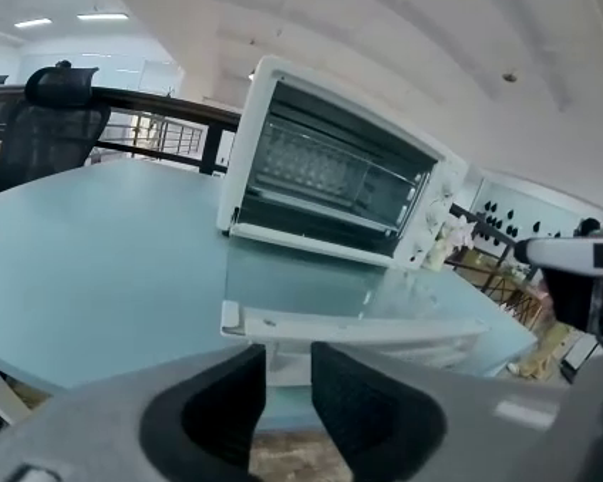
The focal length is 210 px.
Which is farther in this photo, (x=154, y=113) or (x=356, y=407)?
(x=154, y=113)

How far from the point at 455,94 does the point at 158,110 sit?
17.367 ft

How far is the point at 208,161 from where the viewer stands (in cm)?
80.1

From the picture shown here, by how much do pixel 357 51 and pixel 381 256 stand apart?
15.491 ft

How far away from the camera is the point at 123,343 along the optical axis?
0.119 meters

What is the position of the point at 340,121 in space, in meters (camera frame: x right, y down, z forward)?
(0.065, -0.194, 0.320)

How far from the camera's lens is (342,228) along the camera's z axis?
1.261ft

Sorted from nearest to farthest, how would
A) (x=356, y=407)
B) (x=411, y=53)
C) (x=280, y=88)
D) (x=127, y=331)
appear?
(x=356, y=407)
(x=127, y=331)
(x=280, y=88)
(x=411, y=53)

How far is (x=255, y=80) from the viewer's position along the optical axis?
231 millimetres

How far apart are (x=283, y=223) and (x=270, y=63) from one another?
9.07 inches

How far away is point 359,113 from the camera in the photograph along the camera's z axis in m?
0.282

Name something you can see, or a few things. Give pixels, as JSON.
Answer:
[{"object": "black office chair", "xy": [51, 130]}, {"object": "oven", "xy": [329, 172]}]

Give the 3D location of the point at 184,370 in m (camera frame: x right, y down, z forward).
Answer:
(-0.042, 0.047, 0.065)

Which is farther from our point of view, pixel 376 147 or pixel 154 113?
pixel 154 113

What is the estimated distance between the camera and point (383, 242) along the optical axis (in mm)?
420

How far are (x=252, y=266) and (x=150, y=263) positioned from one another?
12.9cm

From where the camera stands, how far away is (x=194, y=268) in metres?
0.235

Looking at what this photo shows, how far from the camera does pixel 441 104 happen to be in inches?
157.91
